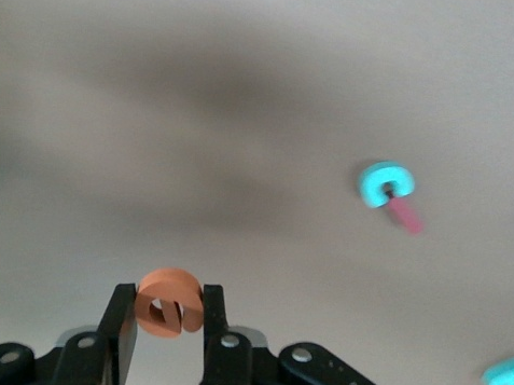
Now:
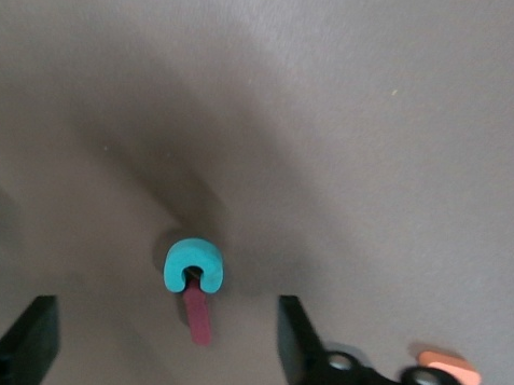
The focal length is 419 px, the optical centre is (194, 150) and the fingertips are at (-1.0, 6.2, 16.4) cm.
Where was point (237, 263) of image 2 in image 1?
[415, 166]
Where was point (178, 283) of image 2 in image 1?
[380, 199]
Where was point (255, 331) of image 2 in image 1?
[453, 206]
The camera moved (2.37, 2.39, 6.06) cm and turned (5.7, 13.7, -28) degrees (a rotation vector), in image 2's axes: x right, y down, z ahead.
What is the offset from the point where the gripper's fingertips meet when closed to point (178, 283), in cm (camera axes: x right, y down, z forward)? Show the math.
In image 1: (380, 199)
Lens distortion: small
Without the rotation = (380, 199) rotated by (-5.7, -13.7, 28) degrees = (225, 292)
Disparity in x = 225 − 178 = 47 px
Pixels from centre = 225 − 194 = 31 px
Depth = (focal length × move right − pixels from centre × move ahead) ÷ disparity = (419 × 2.37 − 31 × 6.06) ÷ 47 = (993.03 − 187.86) ÷ 47 = 805.17 ÷ 47 = 17.1 cm
Right of the camera = (x − centre x) × depth ÷ focal length = (178 − 194) × 17.1 ÷ 419 = -0.7 cm
Down from the camera = (y − centre y) × depth ÷ focal length = (283 − 150) × 17.1 ÷ 419 = 5.4 cm
Offset = (right, down, depth) − fingertips = (-0.7, 5.4, 17.1) − (-1.0, 6.2, 16.4) = (0.3, -0.8, 0.7) cm
Between the fingers? maybe
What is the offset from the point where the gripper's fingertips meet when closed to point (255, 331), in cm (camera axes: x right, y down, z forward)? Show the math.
In image 1: (453, 206)
Lens distortion: small, but the parallax is too slight for a reliable depth
Depth ≈ 18.3 cm
Right of the camera = (x − centre x) × depth ÷ focal length = (255 − 194) × 18.3 ÷ 419 = 2.7 cm
Down from the camera = (y − centre y) × depth ÷ focal length = (331 − 150) × 18.3 ÷ 419 = 7.9 cm
Offset = (right, down, depth) − fingertips = (2.7, 7.9, 18.3) − (-1.0, 6.2, 16.4) = (3.7, 1.7, 1.9) cm
Between the fingers? no
